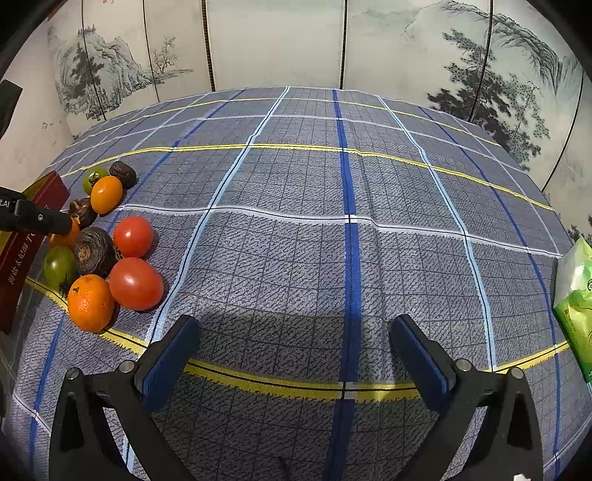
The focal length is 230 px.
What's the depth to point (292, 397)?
9 cm

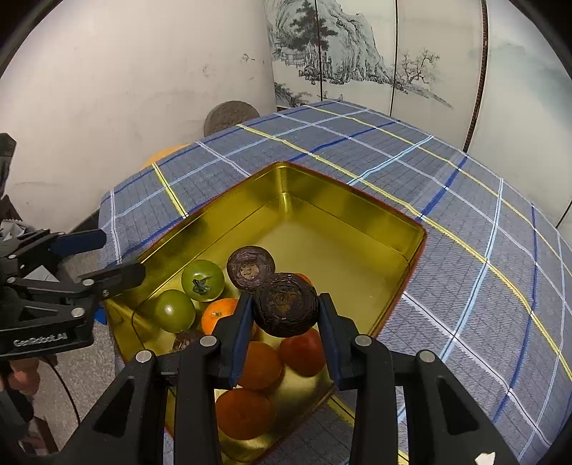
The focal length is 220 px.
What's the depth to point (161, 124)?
116 cm

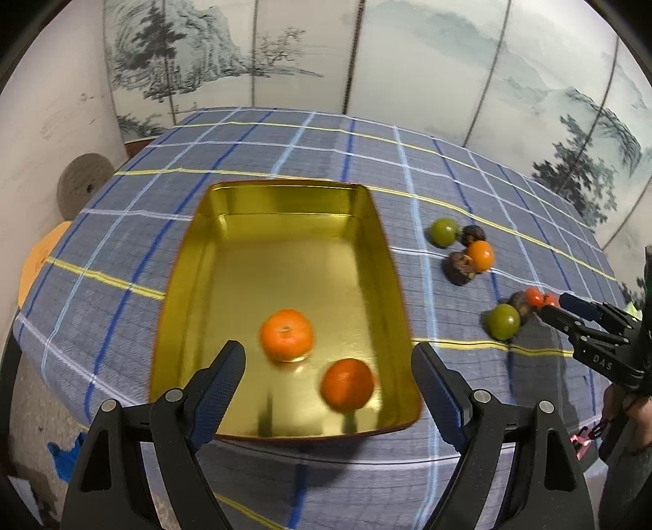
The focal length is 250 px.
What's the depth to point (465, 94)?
63 cm

